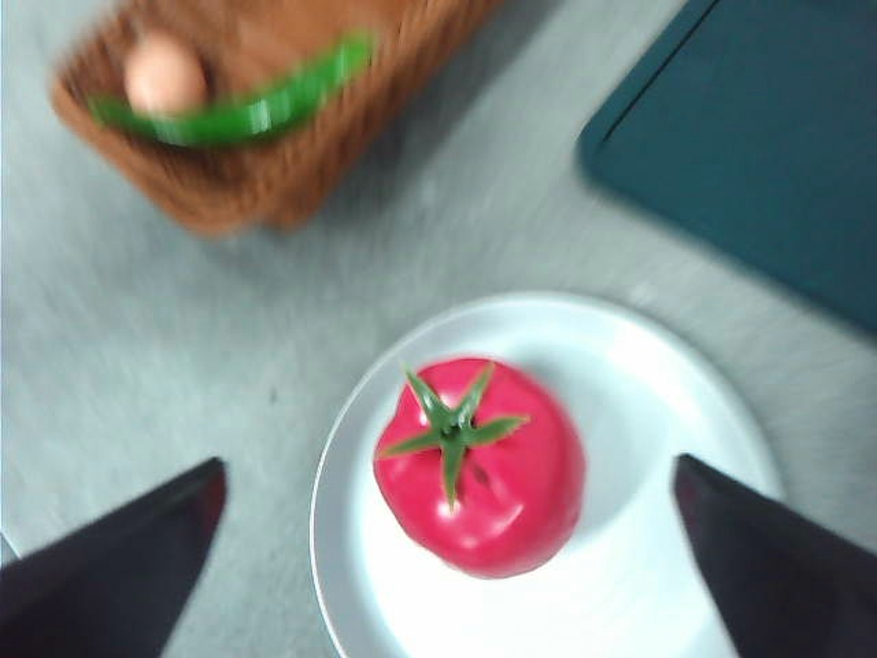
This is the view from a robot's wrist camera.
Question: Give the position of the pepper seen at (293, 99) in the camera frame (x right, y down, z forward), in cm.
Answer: (-8.3, -12.2, 33.2)

